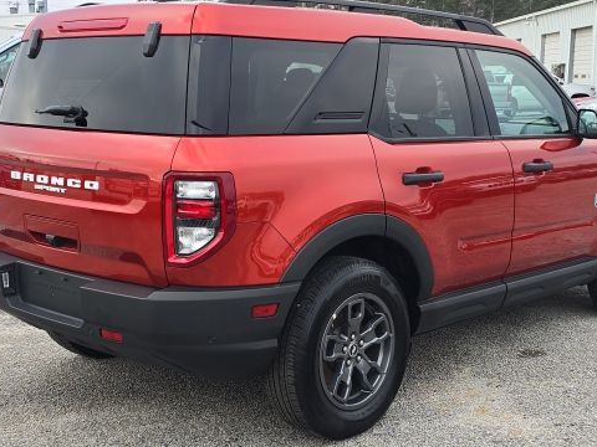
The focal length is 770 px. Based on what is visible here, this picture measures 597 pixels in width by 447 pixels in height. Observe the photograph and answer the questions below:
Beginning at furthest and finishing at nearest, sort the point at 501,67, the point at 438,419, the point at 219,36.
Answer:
the point at 501,67 > the point at 438,419 > the point at 219,36

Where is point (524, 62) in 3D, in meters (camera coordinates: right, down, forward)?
(1.32, -0.94, 4.48)

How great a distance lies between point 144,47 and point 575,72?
134 feet

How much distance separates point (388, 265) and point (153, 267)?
47.8 inches

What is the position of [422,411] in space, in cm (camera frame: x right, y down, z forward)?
(60, 91, 372)

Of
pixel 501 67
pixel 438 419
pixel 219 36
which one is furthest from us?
pixel 501 67

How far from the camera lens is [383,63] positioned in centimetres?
356

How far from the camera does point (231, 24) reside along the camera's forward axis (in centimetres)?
304

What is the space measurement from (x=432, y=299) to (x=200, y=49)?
1657 mm

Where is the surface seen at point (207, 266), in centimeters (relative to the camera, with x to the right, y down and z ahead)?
(-34, 16, 289)

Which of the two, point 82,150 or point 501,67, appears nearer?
point 82,150

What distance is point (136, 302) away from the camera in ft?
9.62

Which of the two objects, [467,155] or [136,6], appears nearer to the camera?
[136,6]

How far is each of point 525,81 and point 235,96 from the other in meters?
2.21

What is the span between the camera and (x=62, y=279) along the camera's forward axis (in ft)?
10.6

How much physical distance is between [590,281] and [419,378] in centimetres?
146

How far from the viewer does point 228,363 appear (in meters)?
3.04

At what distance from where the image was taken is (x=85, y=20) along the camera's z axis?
343cm

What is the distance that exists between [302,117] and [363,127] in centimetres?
35

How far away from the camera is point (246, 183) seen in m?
2.90

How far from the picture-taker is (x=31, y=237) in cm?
339

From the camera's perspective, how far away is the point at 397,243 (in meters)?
3.50
